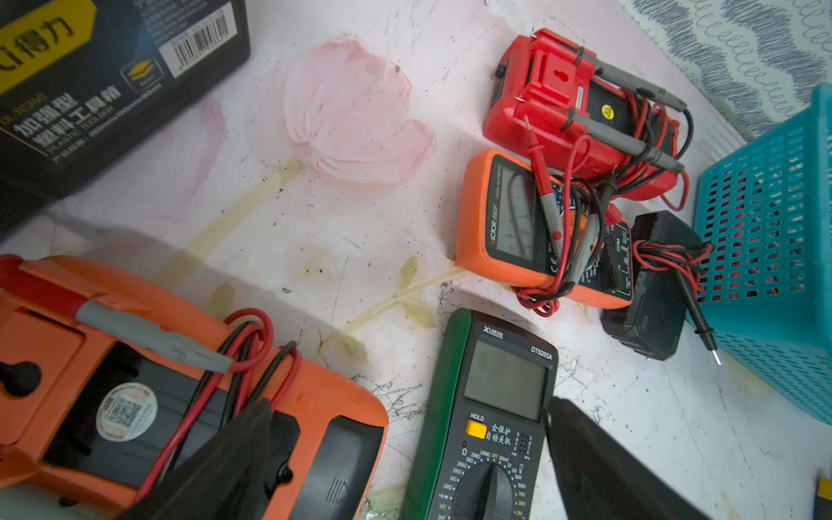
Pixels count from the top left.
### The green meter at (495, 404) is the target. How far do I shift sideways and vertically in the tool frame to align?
Right by 5.5 centimetres, down by 8.3 centimetres.

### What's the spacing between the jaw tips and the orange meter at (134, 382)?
11.4 centimetres.

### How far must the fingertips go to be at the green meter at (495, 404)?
12.0 centimetres.

